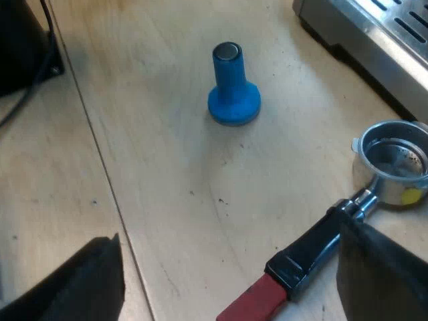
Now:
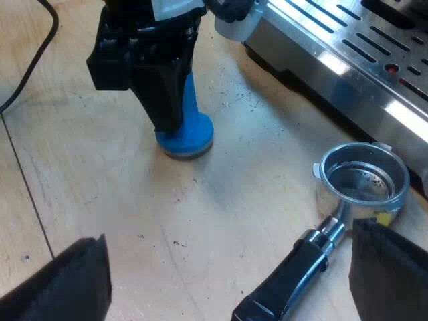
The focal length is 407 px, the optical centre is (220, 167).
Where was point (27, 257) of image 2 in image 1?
[95, 202]
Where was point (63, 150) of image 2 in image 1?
[127, 110]
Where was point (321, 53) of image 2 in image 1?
[372, 30]
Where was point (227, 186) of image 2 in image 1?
[270, 153]
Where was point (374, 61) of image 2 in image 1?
[424, 41]
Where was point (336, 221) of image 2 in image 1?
[369, 192]
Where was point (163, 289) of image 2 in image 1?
[208, 238]
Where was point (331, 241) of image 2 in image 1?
[362, 211]
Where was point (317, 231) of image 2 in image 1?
[350, 201]
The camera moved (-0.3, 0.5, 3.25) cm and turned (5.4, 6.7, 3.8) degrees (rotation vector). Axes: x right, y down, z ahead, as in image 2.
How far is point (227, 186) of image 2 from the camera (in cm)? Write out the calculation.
Same point in image 1: (270, 153)
Lens distortion: small
Without the rotation = (270, 153) rotated by (-5.4, -6.7, -3.8) degrees = (222, 190)
Shift in x = 222 - 227 = -5 px, too small to triangulate
Estimated depth ≈ 33.1 cm
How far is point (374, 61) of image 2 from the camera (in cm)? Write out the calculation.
Same point in image 1: (424, 41)
Lens distortion: small
Without the rotation = (424, 41) rotated by (-5.4, -6.7, -3.8) degrees = (357, 76)
Shift in x = 357 - 374 = -17 px
Pixels from centre = 357 - 220 = 137 px
Depth = (focal length × move right - pixels from centre × move ahead) / shift = (407 × (-0.3) - 137 × 3.25) / (-17) = (-122.1 - 445.25) / (-17) = -567.35 / (-17) = 33.4 cm
